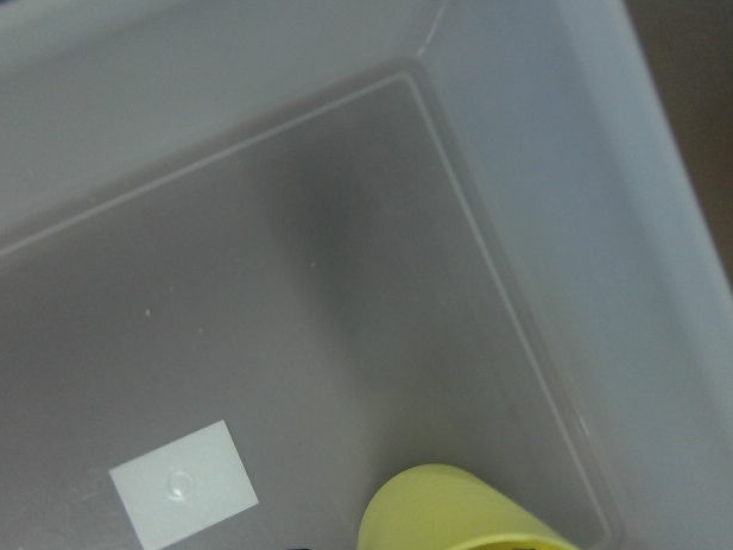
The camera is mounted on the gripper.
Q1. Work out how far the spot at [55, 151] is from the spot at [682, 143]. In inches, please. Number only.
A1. 9.6

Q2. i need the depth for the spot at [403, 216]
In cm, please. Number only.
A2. 21.8

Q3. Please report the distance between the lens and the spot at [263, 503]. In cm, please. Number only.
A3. 21.2

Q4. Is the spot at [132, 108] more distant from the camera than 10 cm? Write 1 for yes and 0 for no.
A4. 1

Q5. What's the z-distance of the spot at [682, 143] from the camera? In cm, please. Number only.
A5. 23.4

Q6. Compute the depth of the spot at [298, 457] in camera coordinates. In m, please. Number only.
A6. 0.213

